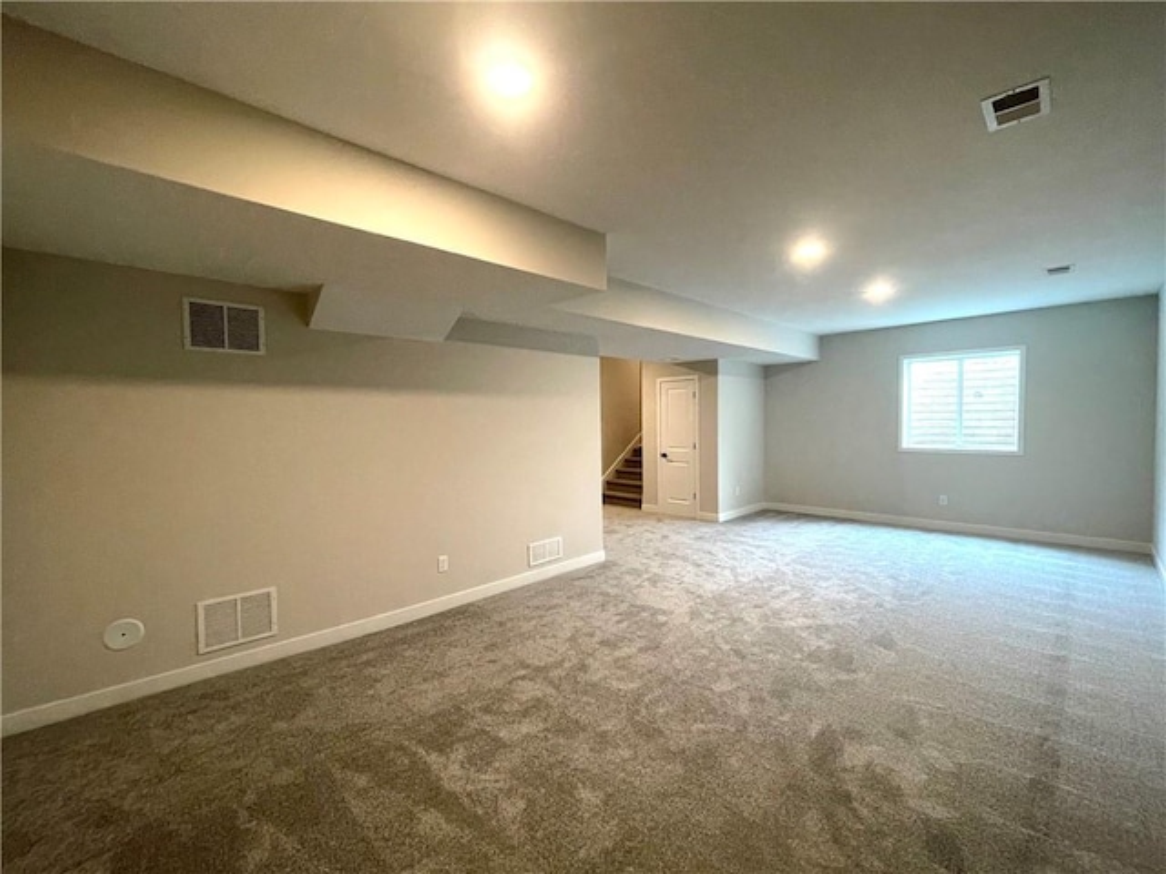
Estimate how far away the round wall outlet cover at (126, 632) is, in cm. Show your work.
Edges: (103, 634), (144, 634)
Actual span ≈ 21.8 cm
Apparent span = 144 - 103 = 41 px
Focal length ≈ 510 px
Depth = focal length · actual span / apparent span = 510 · 21.8 / 41 = 271.2 cm
